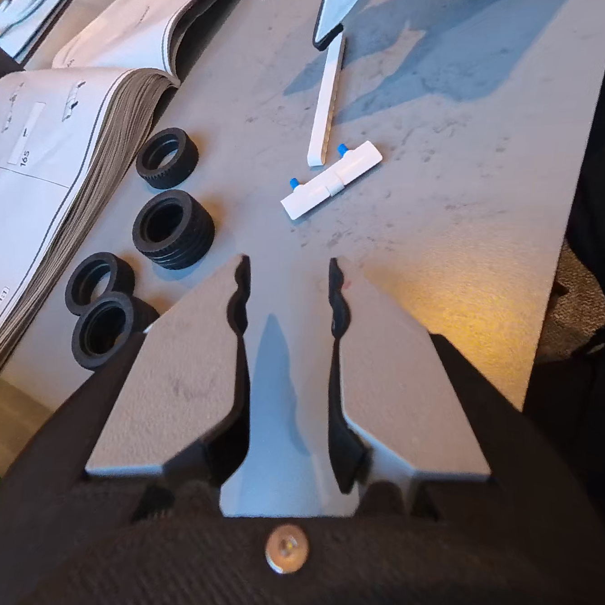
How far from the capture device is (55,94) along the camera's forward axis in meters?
0.278

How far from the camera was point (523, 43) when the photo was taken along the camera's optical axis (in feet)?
0.612

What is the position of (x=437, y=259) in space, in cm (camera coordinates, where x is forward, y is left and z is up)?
(16.2, -5.9, 1.9)

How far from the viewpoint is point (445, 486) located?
6.3cm

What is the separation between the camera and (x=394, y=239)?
0.172 meters

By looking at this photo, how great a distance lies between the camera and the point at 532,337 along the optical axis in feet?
0.453

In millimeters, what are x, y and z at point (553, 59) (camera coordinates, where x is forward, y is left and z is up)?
(177, -121, 118)

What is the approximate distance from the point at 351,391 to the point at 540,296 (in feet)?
0.343

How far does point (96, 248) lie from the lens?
0.816 ft

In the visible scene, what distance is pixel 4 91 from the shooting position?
0.317m

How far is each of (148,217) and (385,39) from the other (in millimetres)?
182

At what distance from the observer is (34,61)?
428mm

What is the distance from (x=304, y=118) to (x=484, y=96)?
0.099 m

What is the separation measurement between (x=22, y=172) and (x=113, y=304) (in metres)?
0.173

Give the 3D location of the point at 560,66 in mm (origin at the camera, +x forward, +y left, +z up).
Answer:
(175, -122, 112)

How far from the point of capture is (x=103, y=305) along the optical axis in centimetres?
19.5

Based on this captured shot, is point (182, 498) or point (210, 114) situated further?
point (210, 114)

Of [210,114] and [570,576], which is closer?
[570,576]

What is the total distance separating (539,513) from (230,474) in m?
0.055

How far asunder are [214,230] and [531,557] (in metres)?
0.199
